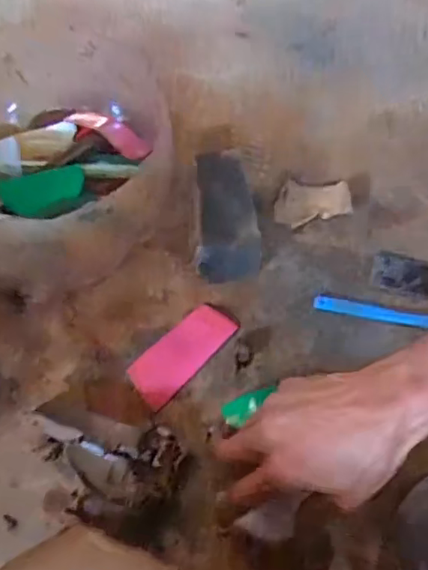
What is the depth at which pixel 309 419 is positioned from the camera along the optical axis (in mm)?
376

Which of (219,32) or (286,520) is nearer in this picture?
(286,520)

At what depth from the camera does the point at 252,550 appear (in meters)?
0.43

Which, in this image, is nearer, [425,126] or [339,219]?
[339,219]

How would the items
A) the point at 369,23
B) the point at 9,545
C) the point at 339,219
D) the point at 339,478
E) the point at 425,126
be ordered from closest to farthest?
the point at 339,478, the point at 9,545, the point at 339,219, the point at 425,126, the point at 369,23

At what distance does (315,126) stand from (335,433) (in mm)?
423

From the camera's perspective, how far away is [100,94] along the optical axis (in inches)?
24.63

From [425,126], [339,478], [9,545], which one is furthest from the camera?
[425,126]

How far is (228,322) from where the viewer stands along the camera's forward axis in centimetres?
53.3

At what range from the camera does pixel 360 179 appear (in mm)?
626

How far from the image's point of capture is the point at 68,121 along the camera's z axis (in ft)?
2.00

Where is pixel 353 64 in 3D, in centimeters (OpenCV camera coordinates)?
(16.6, -26.1, 72.9)

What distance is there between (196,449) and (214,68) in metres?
0.47

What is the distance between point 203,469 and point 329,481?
131 millimetres

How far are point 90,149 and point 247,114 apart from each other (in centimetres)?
19.0

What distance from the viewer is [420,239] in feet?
1.94

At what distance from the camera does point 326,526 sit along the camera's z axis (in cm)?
43.8

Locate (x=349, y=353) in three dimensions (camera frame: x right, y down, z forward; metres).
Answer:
(0.124, 0.064, 0.527)

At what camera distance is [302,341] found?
0.53 m

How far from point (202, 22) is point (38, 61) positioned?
26.8 cm

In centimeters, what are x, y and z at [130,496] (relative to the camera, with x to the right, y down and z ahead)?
(-6.6, 16.7, 43.4)

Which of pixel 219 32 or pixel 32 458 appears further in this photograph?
pixel 219 32

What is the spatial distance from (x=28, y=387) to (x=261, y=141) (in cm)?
35.8
